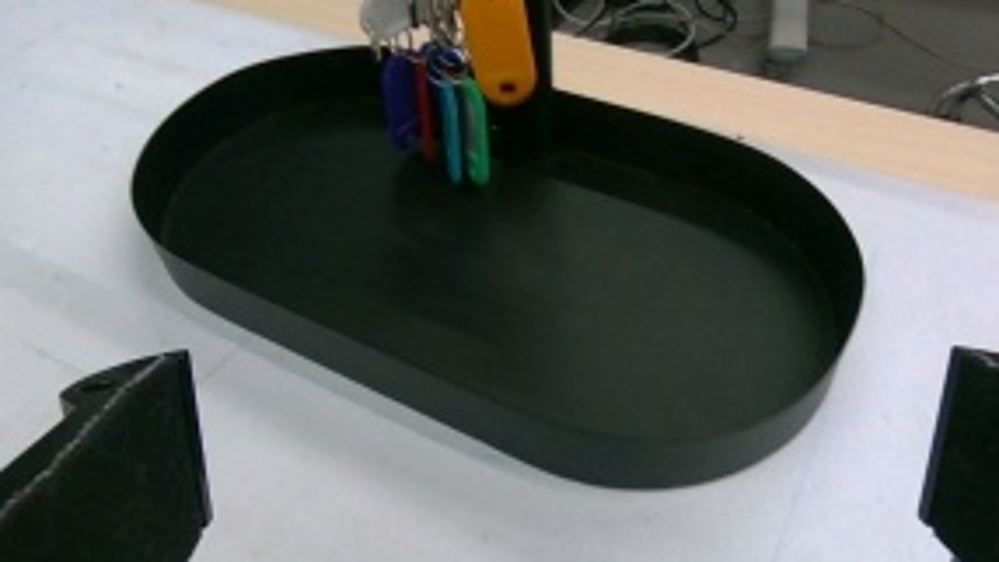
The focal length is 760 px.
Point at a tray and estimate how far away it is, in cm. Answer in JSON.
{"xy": [651, 455], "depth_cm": 22.9}
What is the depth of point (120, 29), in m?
0.457
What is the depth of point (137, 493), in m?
0.076
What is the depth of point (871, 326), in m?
0.278
